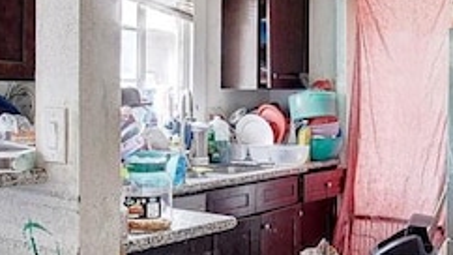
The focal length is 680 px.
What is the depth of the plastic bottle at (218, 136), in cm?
420.5
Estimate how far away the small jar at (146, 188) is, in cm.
220.5
